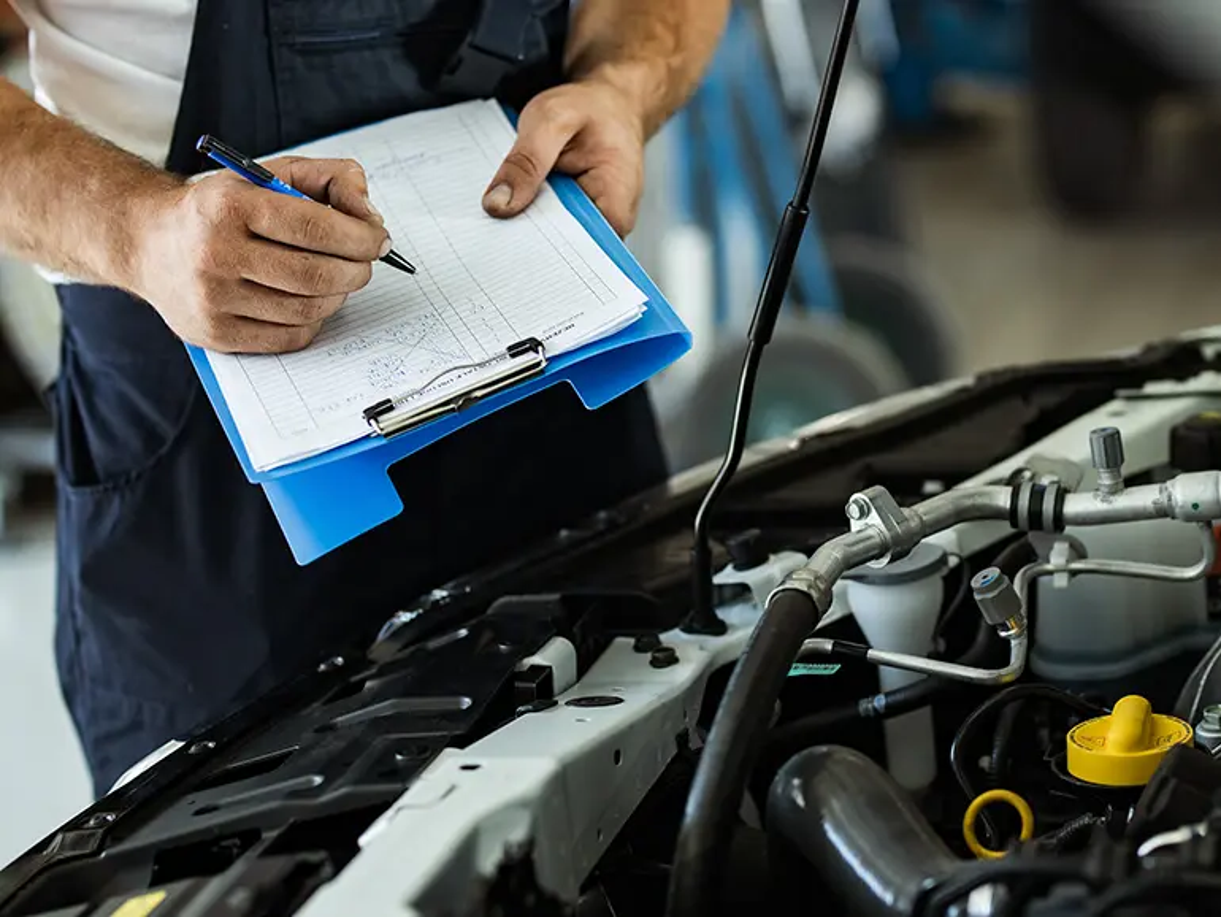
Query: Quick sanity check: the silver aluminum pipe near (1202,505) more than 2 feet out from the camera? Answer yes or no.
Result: Yes
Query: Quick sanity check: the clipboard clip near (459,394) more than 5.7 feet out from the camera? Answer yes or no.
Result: No
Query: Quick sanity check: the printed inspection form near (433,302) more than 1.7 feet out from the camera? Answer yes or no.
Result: Yes
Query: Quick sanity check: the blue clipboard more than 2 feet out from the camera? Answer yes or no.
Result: Yes
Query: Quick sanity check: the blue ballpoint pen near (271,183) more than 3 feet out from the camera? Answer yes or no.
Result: Yes
